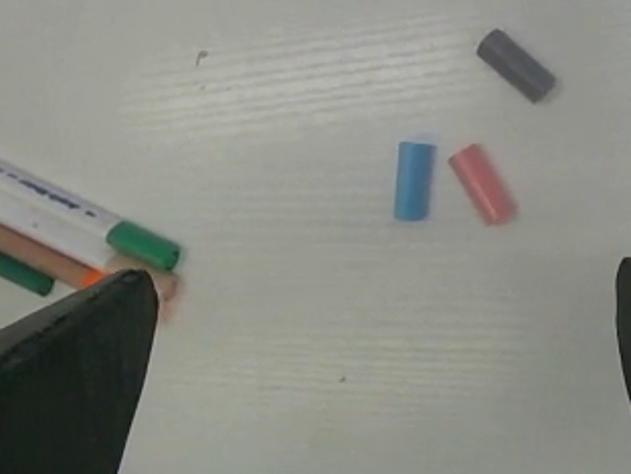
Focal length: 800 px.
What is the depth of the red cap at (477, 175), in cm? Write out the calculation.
Physical size ≈ 3.2 cm
Opposite edges: (462, 149), (505, 221)
Size in pixels = √((505 - 462)² + (221 - 149)²) = 84 px
Depth = focal length · physical size / size in pixels = 800 · 3.2 / 84 = 30.5 cm
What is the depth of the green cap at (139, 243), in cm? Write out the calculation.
Physical size ≈ 3.3 cm
Opposite edges: (112, 230), (177, 261)
Size in pixels = √((177 - 112)² + (261 - 230)²) = 72 px
Depth = focal length · physical size / size in pixels = 800 · 3.3 / 72 = 36.7 cm
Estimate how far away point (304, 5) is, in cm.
32.9
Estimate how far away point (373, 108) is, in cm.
32.4
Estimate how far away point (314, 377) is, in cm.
33.7
